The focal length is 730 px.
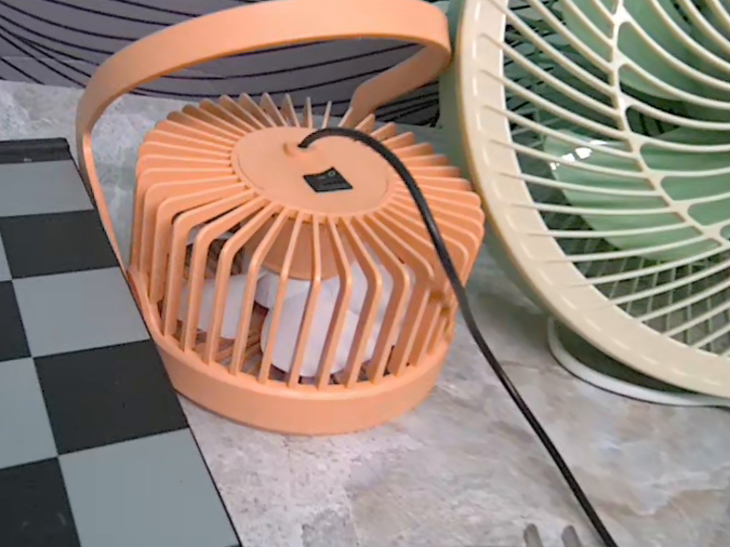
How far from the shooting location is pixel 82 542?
0.506 ft

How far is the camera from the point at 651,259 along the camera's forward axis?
0.939 ft

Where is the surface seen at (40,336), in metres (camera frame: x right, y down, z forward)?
(-0.095, 0.017, 0.198)

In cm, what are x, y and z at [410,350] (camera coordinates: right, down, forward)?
(1.3, 2.4, 24.7)

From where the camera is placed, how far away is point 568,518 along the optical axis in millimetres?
249

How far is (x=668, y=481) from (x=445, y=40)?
163mm

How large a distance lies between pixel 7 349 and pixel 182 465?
2.43 inches

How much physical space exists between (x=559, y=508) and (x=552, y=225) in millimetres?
95

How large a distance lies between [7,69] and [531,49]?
1.075 ft

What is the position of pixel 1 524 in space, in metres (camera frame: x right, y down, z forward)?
(-0.083, 0.053, 0.151)

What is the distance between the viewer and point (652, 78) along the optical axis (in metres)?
0.261

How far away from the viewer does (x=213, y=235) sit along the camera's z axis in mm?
220

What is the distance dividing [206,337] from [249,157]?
6.3 cm

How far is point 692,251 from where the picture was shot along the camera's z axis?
10.97 inches

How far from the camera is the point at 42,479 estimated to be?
0.536 ft

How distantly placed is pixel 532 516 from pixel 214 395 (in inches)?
4.29

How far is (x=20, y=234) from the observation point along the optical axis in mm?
232

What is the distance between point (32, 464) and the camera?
6.51 inches
